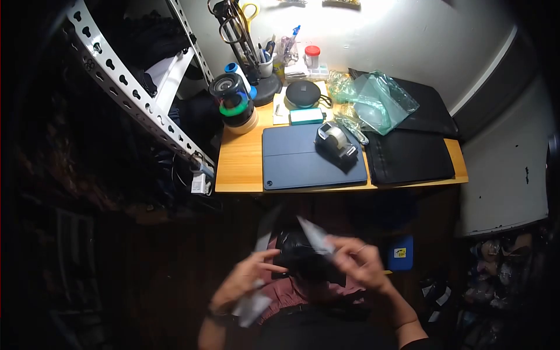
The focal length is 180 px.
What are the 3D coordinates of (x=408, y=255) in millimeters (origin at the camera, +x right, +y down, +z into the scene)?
(462, 300, 519)

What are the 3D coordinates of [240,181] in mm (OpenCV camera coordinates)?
(-109, 11, 416)

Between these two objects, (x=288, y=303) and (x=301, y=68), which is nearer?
(x=288, y=303)

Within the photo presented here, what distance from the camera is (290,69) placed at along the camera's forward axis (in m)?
0.445

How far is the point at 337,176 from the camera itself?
1.284 feet

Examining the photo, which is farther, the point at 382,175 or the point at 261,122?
the point at 261,122

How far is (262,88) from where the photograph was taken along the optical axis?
0.466 m

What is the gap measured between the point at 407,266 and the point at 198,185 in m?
0.749

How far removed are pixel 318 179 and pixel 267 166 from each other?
0.399 feet

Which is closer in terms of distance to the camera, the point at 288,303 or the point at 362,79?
the point at 288,303

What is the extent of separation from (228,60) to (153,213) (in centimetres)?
87.0

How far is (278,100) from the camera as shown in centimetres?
47.8

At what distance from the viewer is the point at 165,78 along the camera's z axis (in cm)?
25.1

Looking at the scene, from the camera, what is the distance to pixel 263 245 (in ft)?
1.583

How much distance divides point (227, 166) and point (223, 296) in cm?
29.9

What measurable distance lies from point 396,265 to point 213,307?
64.4 centimetres

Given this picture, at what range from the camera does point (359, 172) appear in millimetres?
391

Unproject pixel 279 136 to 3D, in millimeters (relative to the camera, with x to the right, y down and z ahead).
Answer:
(-19, -100, 436)

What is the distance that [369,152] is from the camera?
40.8 centimetres

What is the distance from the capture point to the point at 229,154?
17.32 inches

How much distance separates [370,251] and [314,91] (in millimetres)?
400
